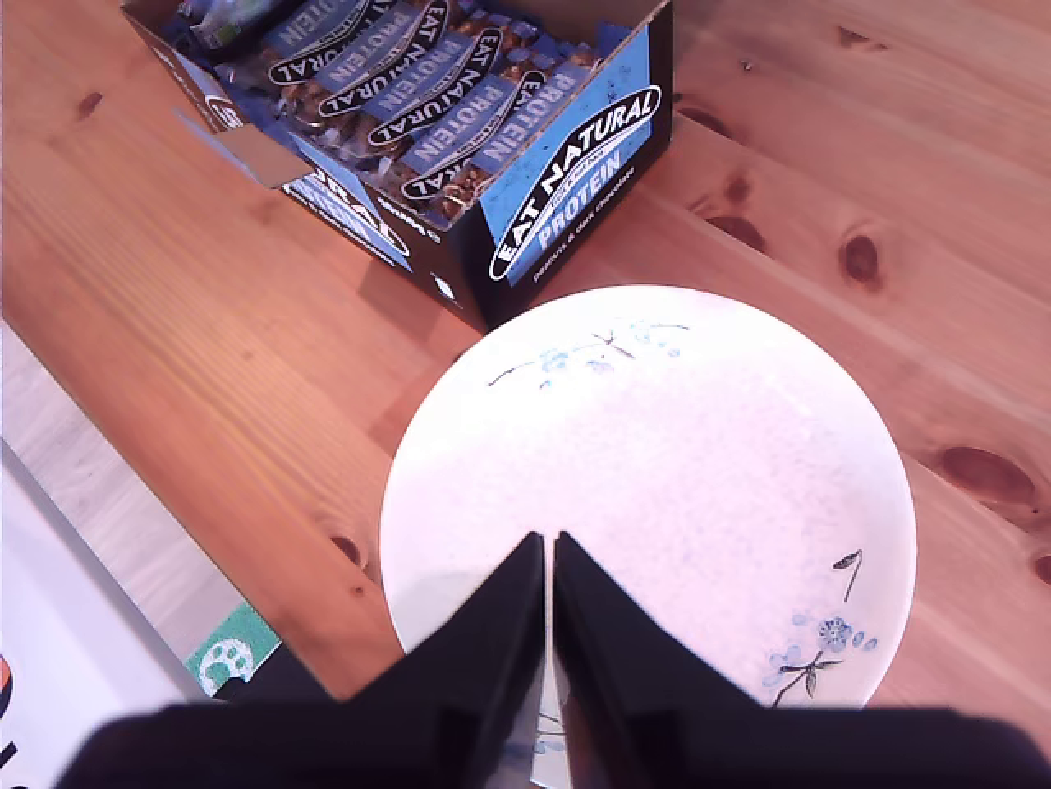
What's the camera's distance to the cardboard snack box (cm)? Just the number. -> 30.8
